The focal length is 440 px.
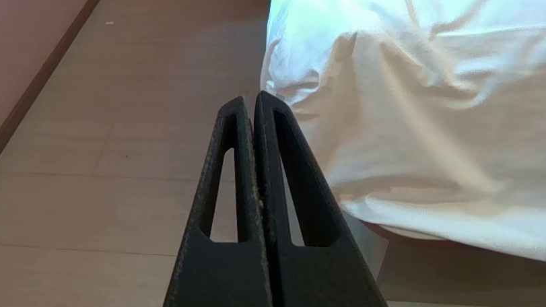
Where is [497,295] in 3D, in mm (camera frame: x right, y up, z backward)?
(380, -241, -816)

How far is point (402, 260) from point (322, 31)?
0.549 metres

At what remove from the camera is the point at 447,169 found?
0.497m

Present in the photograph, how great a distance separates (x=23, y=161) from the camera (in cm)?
100.4

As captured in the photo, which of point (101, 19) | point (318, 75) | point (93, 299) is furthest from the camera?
point (101, 19)

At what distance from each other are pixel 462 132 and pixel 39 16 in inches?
46.71

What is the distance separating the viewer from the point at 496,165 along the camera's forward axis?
511mm

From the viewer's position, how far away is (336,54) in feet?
1.415

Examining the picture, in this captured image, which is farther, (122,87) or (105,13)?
(105,13)

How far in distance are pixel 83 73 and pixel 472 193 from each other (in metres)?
1.118

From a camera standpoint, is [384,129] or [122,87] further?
[122,87]

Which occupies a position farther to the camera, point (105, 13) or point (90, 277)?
point (105, 13)

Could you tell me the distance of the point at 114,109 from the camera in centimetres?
115.2

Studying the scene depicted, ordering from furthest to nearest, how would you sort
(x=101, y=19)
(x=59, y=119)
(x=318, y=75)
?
1. (x=101, y=19)
2. (x=59, y=119)
3. (x=318, y=75)

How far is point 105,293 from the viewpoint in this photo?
78.3cm

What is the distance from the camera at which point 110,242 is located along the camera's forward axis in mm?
859

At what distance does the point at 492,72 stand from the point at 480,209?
6.91 inches

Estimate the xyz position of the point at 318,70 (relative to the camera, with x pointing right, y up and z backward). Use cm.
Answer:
(4.6, 8.2, -43.6)

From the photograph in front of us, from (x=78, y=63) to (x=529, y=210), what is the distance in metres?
1.217

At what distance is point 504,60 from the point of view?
0.434 metres

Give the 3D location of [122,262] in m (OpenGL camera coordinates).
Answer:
(-0.284, -0.208, -0.829)

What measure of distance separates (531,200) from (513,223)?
3.2 centimetres

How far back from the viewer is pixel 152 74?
1.269m
